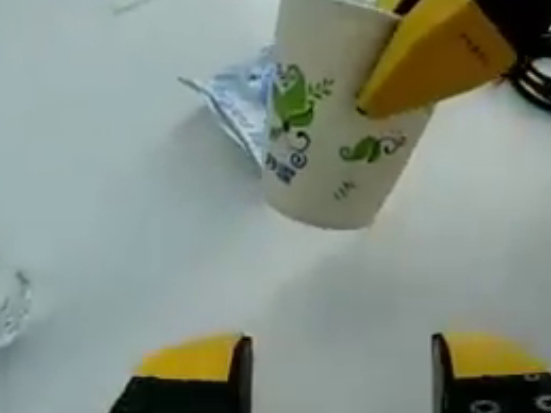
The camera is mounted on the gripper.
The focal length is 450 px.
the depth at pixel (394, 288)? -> Approx. 21.7cm.
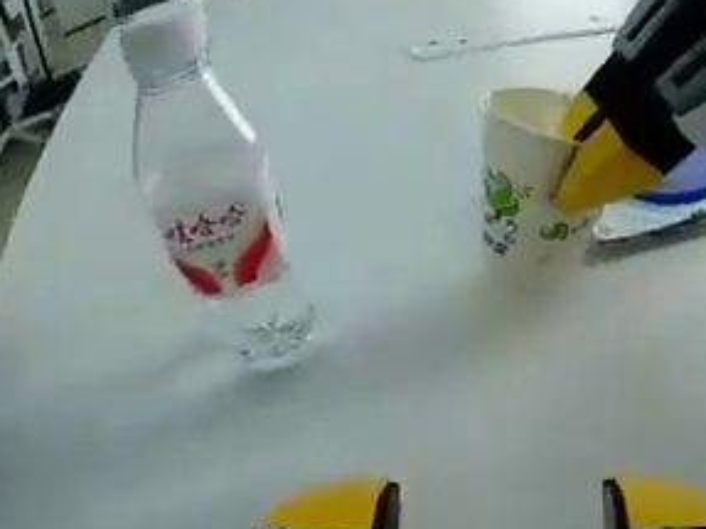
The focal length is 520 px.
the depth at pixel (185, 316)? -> Approx. 30.0cm.
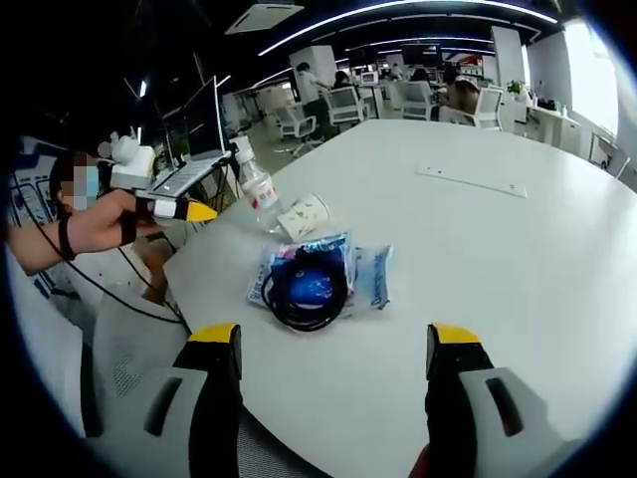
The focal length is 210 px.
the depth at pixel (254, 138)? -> Approx. 477.0cm.
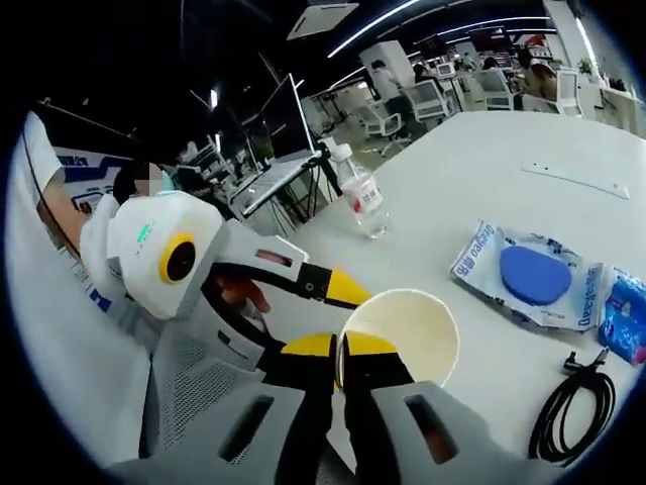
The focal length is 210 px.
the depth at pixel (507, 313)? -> Approx. 16.1cm.
